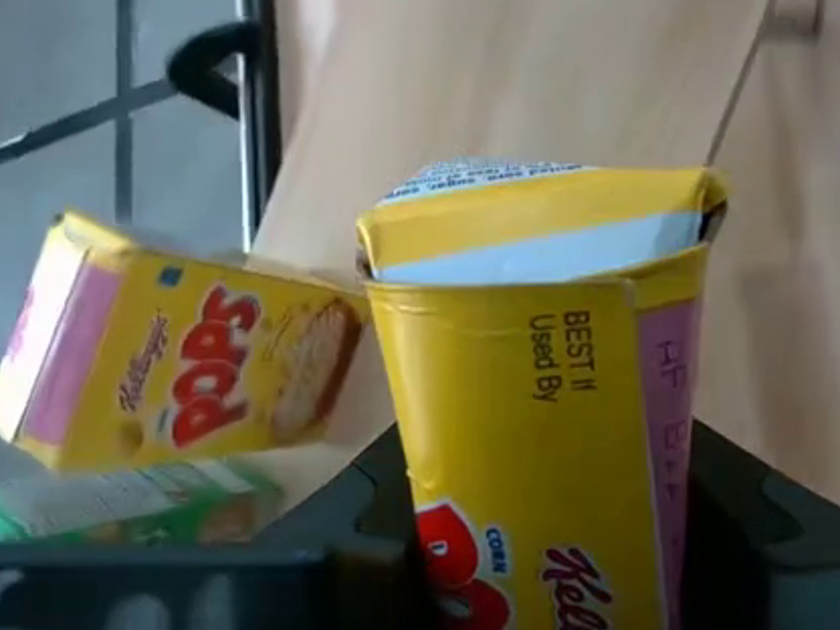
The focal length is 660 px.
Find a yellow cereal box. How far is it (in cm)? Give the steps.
Pixel: (176, 360)
Edges: (148, 465), (204, 262)
Apparent span = √((204 − 148)² + (465 − 262)²) = 211 px
True span ≈ 6.9 cm
Depth = focal length × true span / apparent span = 660 × 6.9 / 211 = 21.6 cm
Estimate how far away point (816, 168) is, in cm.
35.4
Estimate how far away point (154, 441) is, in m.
0.21
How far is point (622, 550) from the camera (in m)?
0.06
